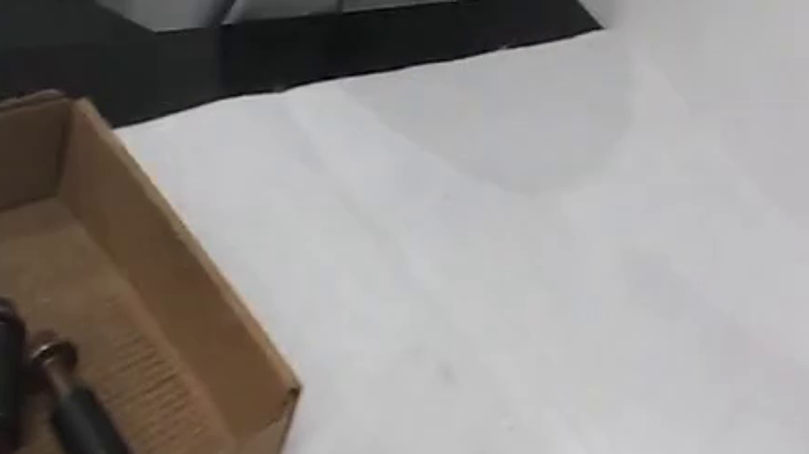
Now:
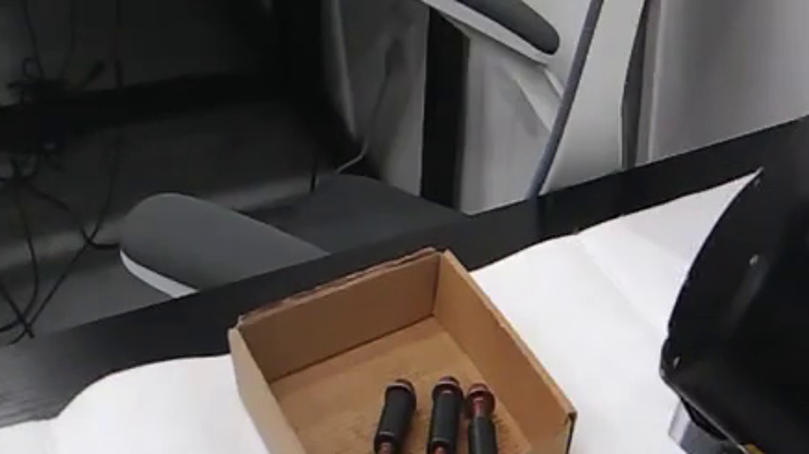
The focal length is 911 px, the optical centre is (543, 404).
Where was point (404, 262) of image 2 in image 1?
[6, 108]
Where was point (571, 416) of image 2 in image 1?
[293, 391]
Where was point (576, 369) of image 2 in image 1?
[287, 300]
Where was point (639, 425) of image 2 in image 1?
[378, 389]
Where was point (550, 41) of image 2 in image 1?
out of view
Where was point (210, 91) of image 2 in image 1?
out of view
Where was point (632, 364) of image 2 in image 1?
[364, 296]
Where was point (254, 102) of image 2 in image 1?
out of view
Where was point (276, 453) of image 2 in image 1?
out of view
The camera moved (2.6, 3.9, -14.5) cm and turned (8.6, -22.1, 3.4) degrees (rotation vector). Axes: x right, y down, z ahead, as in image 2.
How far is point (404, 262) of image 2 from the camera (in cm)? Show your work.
Same point in image 1: (6, 108)
Lens distortion: small
Without the rotation = (6, 108) rotated by (-8.6, 22.1, -3.4) degrees = (408, 300)
Disparity in y = 300 - 262 = 38 px
Pixels from centre = 300 - 404 = -104 px
Depth = (focal length × move down - pixels from centre × move ahead) / disparity = (911 × 3.9 - (-104) × (-14.5)) / 38 = (3552.9 - 1508) / 38 = 2044.9 / 38 = 53.8 cm
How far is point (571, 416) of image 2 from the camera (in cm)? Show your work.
Same point in image 1: (293, 391)
Lens distortion: small
Without the rotation = (293, 391) rotated by (-8.6, 22.1, -3.4) degrees = (654, 533)
Disparity in y = 533 - 416 = 117 px
Pixels from centre = 533 - 404 = 129 px
Depth = (focal length × move down - pixels from centre × move ahead) / disparity = (911 × 3.9 - 129 × (-14.5)) / 117 = (3552.9 - (-1870.5)) / 117 = 5423.4 / 117 = 46.4 cm
